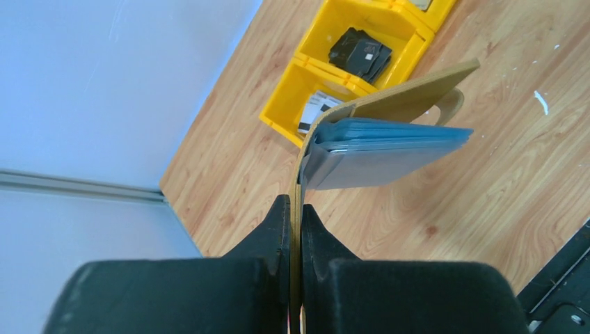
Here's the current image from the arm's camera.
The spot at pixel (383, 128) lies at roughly 11.6 cm from the camera.
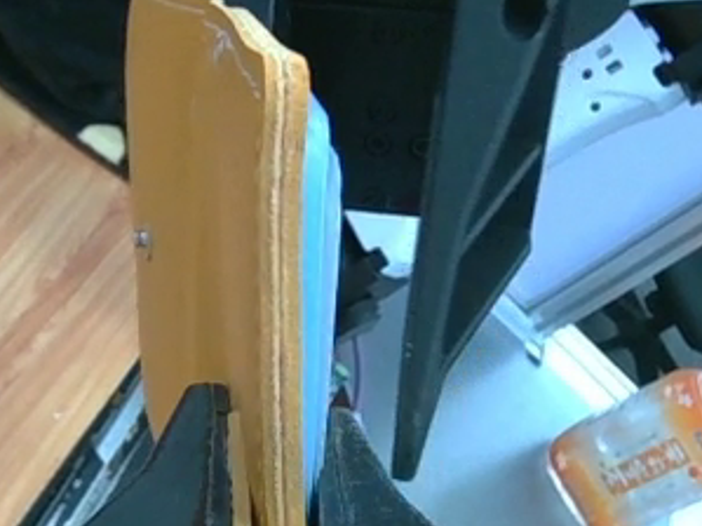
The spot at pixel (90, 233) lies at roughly 67.0 cm from the camera.
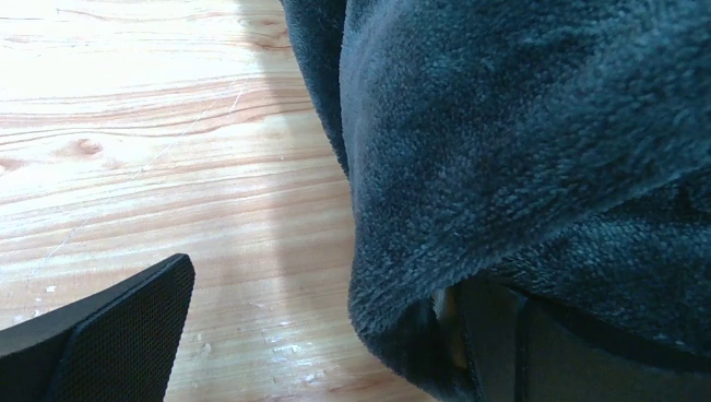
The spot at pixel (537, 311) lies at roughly 9.6 cm from the camera.
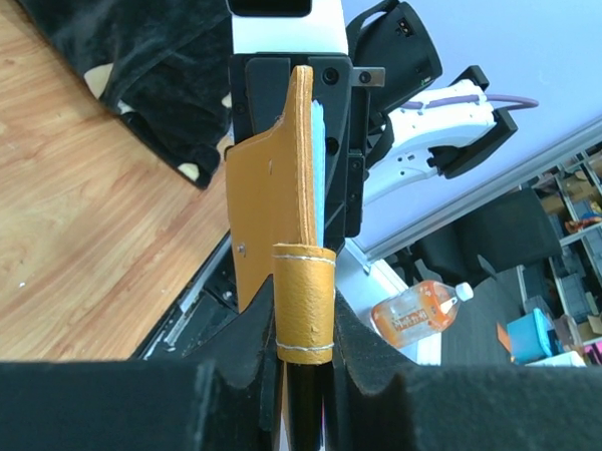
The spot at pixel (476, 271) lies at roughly 237.6 cm from the camera.
